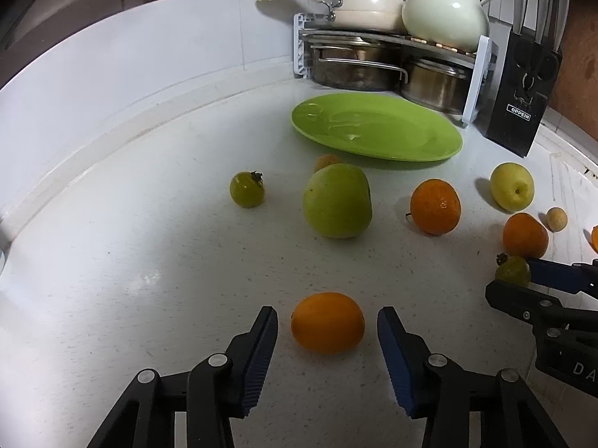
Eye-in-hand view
The width of the green apple seen at (338, 195) is 4.3 centimeters.
Seen from the camera, of the bigger orange seen at (524, 234) and the knife block the further one is the knife block.
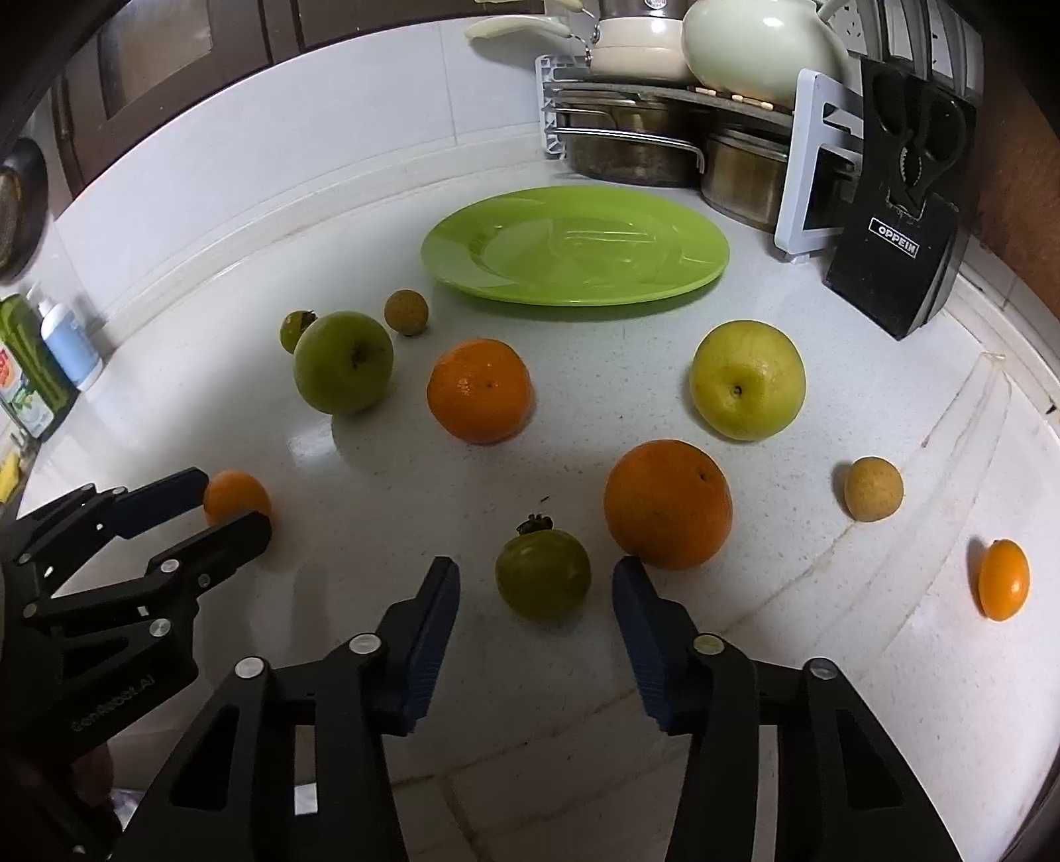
The width of the small orange seen at (480, 393) is 4.0 centimeters.
Seen from the camera, of the dark green tomato seen at (542, 569) and the tiny orange fruit seen at (233, 492) the further one is the tiny orange fruit.
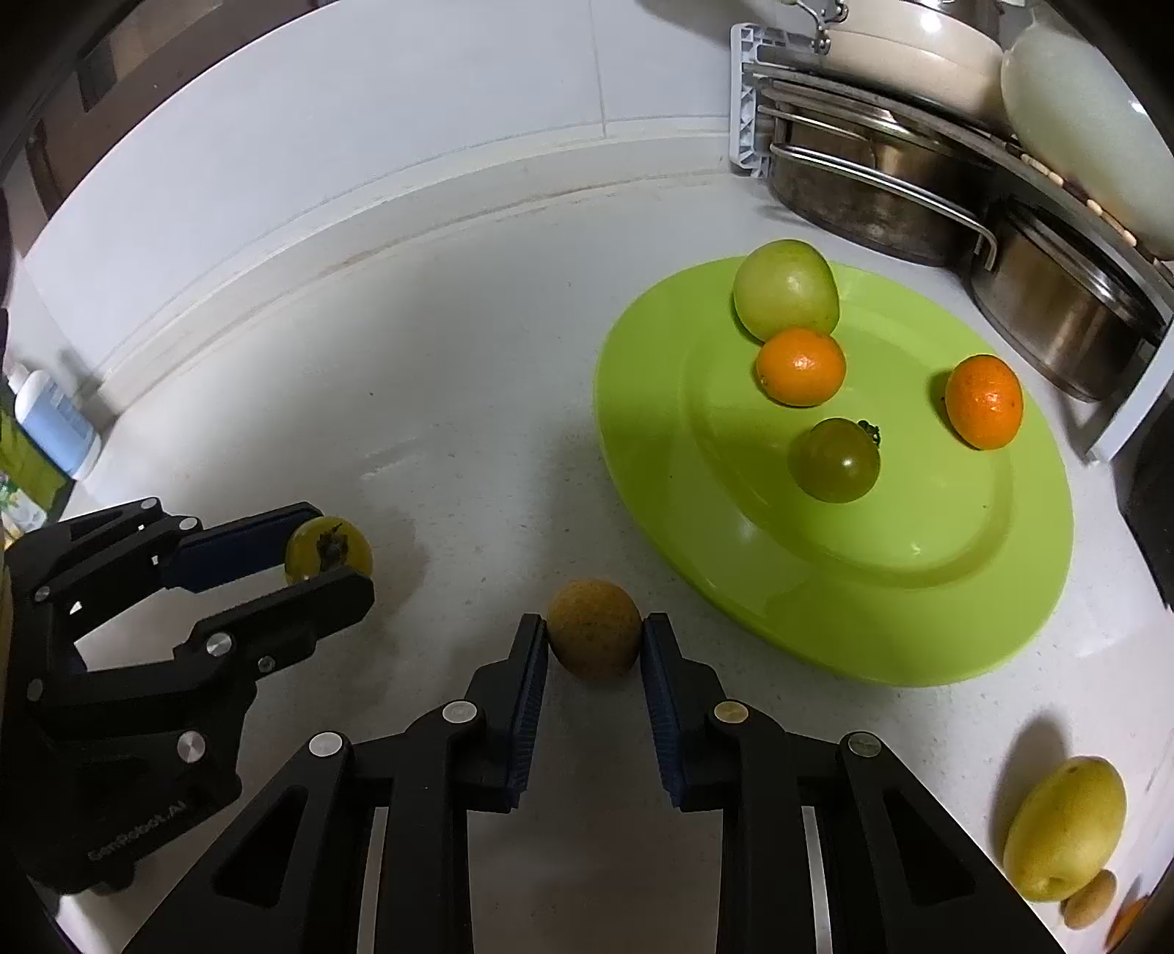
The width of the yellow fruit seen at (593, 621) is 2.4 centimeters.
Seen from the camera, of the yellow fruit seen at (593, 621) and the green fruit seen at (784, 286) the further one is the green fruit.
